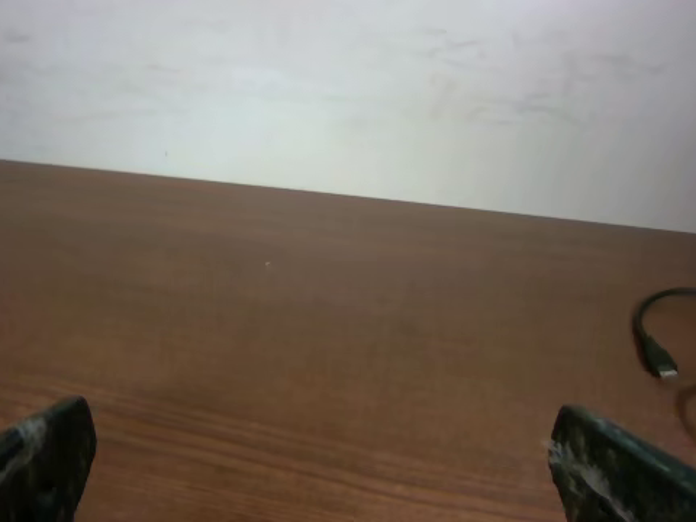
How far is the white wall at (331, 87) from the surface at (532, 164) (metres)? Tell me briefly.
Roughly 0.262 meters in a straight line.

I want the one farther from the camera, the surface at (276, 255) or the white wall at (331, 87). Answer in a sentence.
I think the white wall at (331, 87).

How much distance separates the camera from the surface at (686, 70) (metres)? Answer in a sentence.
The depth is 0.509 meters.

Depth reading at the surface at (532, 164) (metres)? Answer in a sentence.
The surface at (532, 164) sits about 0.581 meters away.

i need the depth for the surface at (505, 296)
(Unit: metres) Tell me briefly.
About 0.446 meters.

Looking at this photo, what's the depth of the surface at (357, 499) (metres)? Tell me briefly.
0.260 meters, roughly.

